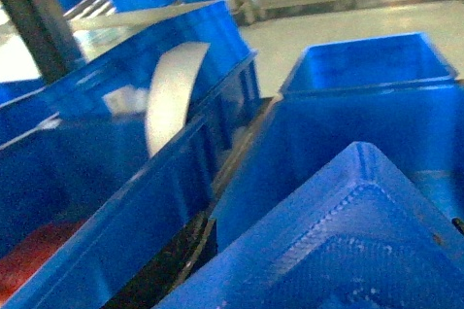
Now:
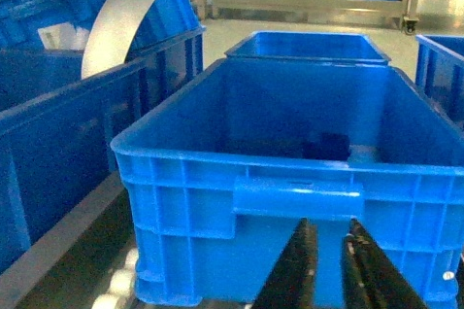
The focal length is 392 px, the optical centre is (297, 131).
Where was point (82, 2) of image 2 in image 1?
[137, 64]
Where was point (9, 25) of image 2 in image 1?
[79, 97]
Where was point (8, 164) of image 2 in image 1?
[96, 273]
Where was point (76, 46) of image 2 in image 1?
[138, 104]
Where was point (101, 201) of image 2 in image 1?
hidden
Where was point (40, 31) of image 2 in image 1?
[106, 97]
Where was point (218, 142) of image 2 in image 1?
[286, 189]
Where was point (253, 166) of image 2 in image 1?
hidden
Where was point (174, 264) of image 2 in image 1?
out of view
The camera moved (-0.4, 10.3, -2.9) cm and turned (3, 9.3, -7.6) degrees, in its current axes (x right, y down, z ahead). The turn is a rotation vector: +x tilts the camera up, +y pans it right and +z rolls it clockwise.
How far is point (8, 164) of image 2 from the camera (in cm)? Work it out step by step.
Match in image 1: (96, 273)
Lens distortion: small
Without the rotation = (96, 273) rotated by (-3, -9.3, 7.6) degrees = (-20, 278)
Parallax in y = 278 - 164 = 114 px
Pixels from centre = 278 - 131 = 147 px
Depth = (focal length · move down - pixels from centre · move ahead) / parallax = (392 · 10.3 - 147 · (-2.9)) / 114 = (4037.6 - (-426.3)) / 114 = 4463.9 / 114 = 39.2 cm
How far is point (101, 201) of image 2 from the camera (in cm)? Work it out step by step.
Match in image 1: hidden, so can't triangulate
Depth by eye ≈ 51.2 cm
